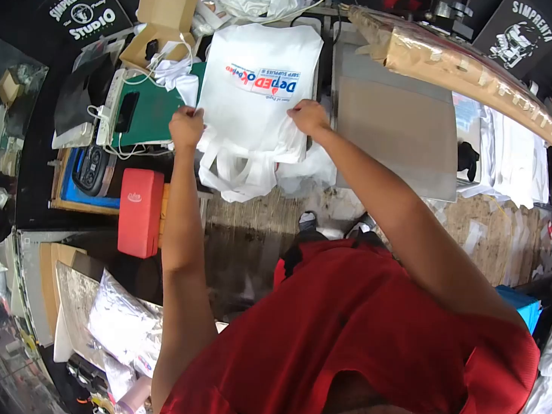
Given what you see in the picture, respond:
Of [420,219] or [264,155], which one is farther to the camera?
[264,155]

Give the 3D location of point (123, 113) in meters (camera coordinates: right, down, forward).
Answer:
(-0.607, -0.366, 0.724)

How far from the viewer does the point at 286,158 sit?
0.614m

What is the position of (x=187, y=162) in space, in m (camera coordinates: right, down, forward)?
(-0.175, -0.088, 0.433)

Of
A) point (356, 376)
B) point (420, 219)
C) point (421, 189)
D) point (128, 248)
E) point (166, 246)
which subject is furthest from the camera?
point (128, 248)

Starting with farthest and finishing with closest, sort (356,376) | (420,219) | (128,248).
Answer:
(128,248) > (420,219) > (356,376)

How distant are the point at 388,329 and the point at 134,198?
3.519 ft

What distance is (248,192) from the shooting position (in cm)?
64.2

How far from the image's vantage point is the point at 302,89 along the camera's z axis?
0.577 meters

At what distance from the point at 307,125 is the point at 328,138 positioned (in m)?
0.059

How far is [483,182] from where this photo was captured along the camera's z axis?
0.638m

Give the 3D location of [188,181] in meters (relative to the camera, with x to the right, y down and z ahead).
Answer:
(-0.169, -0.050, 0.428)

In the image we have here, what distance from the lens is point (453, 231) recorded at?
1.357m

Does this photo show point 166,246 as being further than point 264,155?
No

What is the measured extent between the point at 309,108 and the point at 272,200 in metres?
1.000

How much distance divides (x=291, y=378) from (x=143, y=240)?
0.933 m

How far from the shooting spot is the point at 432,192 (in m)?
0.547

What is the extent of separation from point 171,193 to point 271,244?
3.565ft

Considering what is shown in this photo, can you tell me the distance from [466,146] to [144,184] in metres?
1.329

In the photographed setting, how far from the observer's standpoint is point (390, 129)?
1.724 ft

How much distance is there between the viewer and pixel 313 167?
4.696ft

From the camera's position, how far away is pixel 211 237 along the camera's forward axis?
148.1 centimetres

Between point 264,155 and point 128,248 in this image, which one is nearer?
point 264,155
